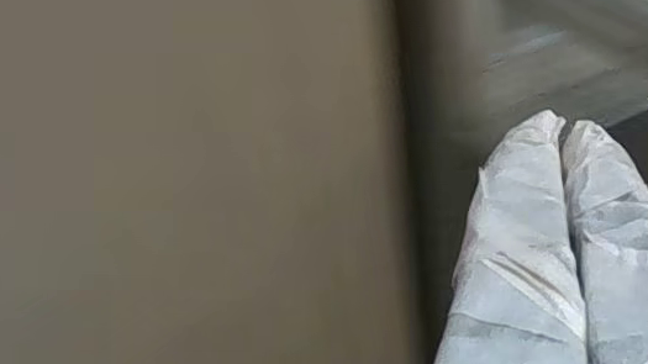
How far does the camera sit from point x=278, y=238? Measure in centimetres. 63.1 centimetres
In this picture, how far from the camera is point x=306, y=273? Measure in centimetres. 66.3 centimetres
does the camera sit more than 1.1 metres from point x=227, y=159 no
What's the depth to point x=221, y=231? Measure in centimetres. 60.3 centimetres
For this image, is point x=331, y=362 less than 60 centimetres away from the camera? no
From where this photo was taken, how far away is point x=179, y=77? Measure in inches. 20.7 inches
